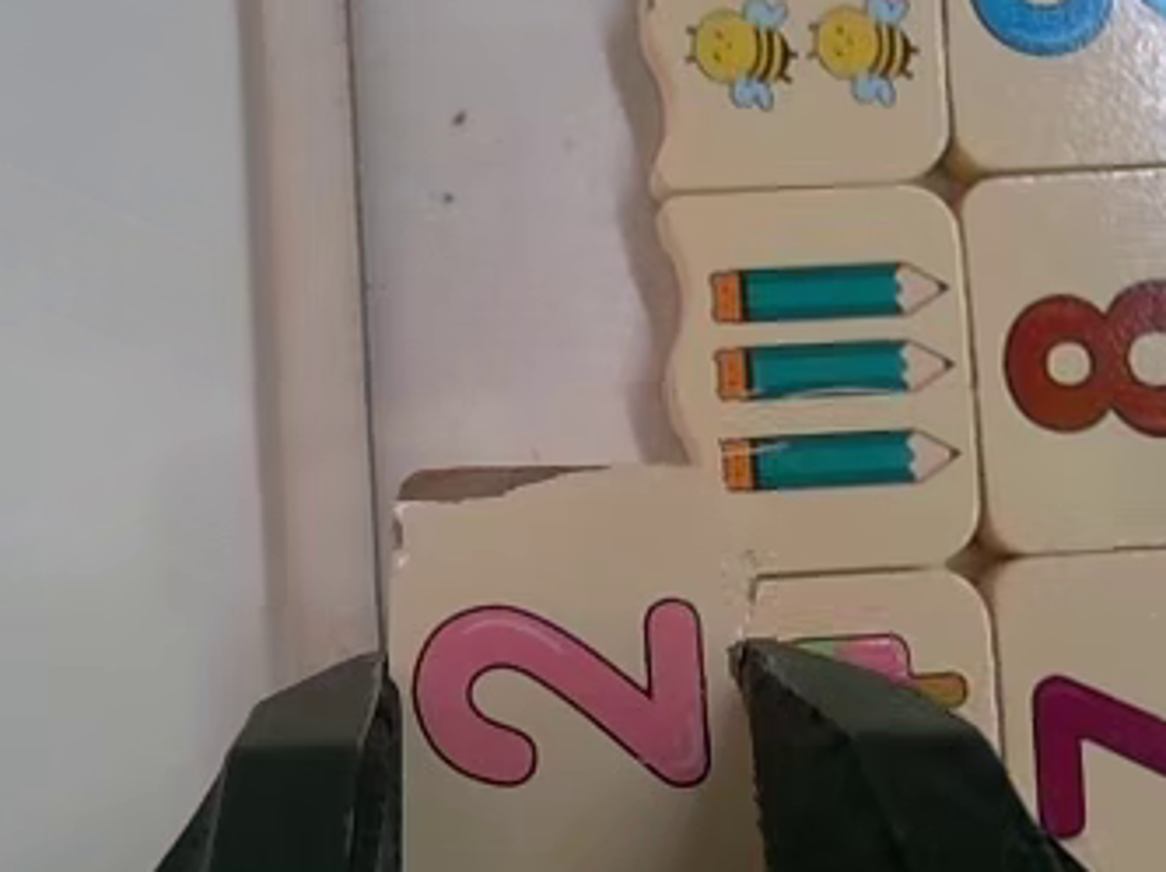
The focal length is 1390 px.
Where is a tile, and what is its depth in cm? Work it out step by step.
Pixel: (1129, 436)
Edge pixels: (1107, 172), (1135, 545)
Apparent span = sqrt((1135 - 1107)^2 + (545 - 172)^2) = 374 px
True span: about 3.5 cm
Distance from the camera = focal length * true span / apparent span = 1390 * 3.5 / 374 = 13.0 cm
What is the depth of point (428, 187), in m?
0.131
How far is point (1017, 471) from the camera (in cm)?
12.6
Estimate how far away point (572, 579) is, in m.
0.099
